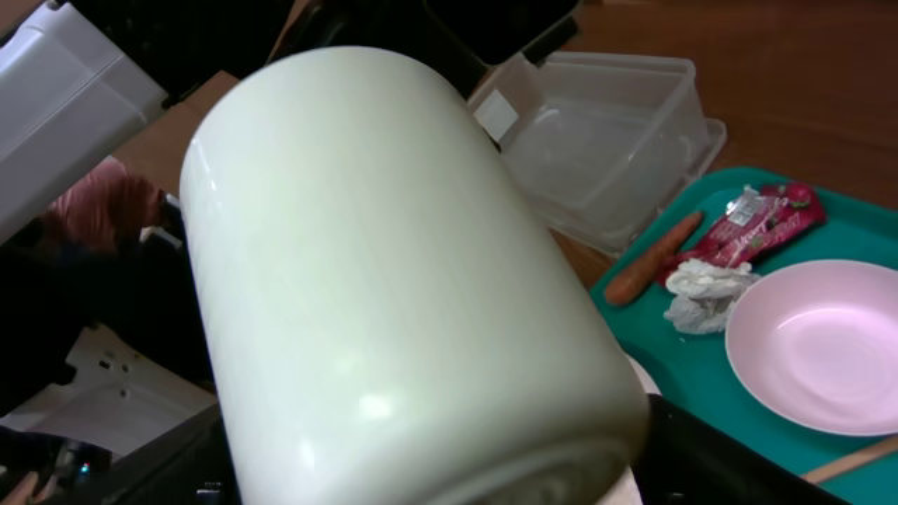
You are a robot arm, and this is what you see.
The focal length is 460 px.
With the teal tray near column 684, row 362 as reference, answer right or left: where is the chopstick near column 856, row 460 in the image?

Right

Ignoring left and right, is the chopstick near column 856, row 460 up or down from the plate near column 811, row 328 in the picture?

Down

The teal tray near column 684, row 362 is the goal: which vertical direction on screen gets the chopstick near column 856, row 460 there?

Up

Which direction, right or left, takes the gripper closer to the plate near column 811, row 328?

Right

